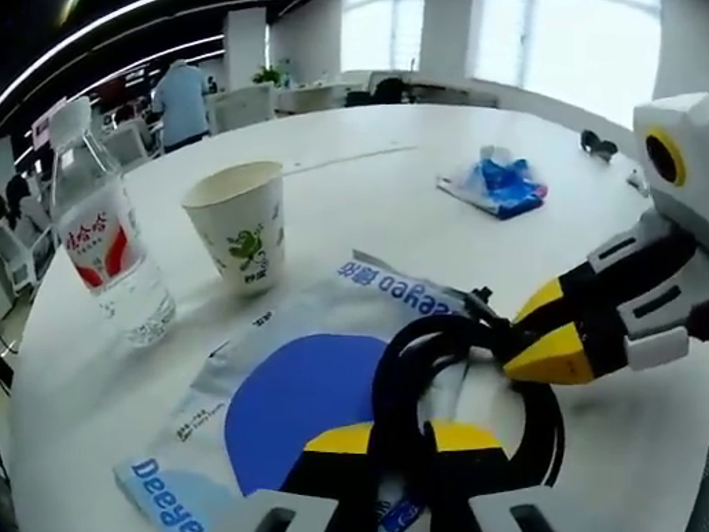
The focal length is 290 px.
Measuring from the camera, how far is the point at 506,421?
123 millimetres

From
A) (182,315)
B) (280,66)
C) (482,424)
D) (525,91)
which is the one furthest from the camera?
(280,66)

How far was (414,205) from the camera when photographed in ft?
1.028

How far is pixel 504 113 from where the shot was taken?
3.999ft

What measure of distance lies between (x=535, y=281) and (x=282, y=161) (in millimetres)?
421

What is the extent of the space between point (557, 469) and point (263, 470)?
0.147m

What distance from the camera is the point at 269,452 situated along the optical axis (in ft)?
0.363

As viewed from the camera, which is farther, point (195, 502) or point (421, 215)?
point (421, 215)

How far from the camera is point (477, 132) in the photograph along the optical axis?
0.682 metres

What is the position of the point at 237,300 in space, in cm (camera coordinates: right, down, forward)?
(-9.0, 2.4, 20.8)

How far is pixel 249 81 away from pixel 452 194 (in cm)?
587.6

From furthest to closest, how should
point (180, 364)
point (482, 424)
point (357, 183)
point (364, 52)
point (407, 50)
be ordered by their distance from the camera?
point (364, 52)
point (407, 50)
point (357, 183)
point (180, 364)
point (482, 424)

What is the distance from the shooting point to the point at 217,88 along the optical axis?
446.9 cm

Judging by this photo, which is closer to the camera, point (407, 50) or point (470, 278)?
point (470, 278)

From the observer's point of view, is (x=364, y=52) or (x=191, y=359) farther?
(x=364, y=52)

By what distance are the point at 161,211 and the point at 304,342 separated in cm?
36.2

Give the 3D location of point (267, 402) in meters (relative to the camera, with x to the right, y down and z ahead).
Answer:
(-0.046, 0.067, 0.132)

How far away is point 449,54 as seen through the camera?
2255mm

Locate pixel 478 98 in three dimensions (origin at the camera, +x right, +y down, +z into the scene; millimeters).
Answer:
(985, -1467, 2019)

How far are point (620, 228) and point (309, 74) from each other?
5.540 meters

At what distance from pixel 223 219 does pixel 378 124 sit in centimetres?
64.6

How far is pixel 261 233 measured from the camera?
0.607ft

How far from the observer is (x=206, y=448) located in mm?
111
